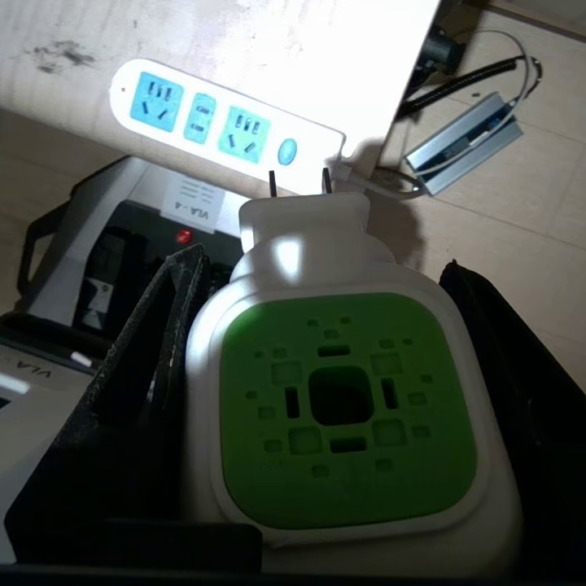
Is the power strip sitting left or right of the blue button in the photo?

Left.

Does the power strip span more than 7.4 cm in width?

No.

